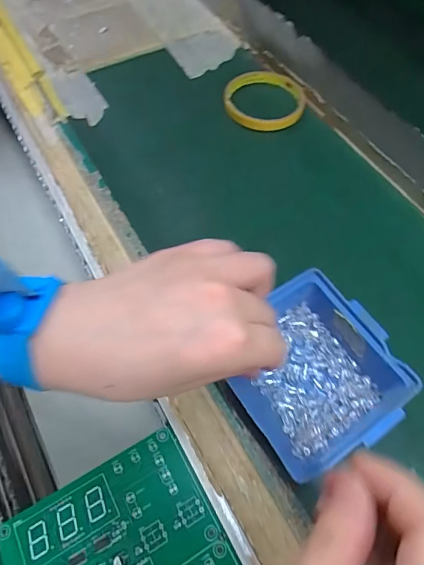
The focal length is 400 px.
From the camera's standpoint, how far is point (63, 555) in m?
0.244

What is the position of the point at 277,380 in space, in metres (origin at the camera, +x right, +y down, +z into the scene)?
(0.047, 0.070, 0.280)

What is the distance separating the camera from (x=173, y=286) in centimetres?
18.6

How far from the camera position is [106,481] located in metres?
0.264

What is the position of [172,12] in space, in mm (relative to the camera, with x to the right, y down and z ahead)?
(-50, -342, 503)

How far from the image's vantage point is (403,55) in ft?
5.782

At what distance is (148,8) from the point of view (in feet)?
1.709

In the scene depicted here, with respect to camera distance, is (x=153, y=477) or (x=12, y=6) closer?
(x=153, y=477)

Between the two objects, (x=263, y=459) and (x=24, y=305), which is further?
(x=263, y=459)

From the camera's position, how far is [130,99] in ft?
1.409

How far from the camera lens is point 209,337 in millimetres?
176

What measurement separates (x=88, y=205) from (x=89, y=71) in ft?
0.649

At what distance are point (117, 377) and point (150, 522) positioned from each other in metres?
0.132

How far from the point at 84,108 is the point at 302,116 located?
0.232m

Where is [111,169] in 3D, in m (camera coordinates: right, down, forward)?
(-0.101, -0.113, 0.397)

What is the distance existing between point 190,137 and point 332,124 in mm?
145

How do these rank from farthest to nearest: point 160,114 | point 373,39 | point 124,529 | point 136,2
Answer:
point 373,39 → point 136,2 → point 160,114 → point 124,529

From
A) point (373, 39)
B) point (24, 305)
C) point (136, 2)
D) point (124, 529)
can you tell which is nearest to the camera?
point (24, 305)

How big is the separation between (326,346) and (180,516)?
0.493ft

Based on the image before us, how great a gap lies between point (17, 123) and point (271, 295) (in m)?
0.343

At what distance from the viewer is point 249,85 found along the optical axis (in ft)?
1.434

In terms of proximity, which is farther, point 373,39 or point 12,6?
point 373,39

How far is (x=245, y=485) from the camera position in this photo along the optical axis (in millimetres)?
253
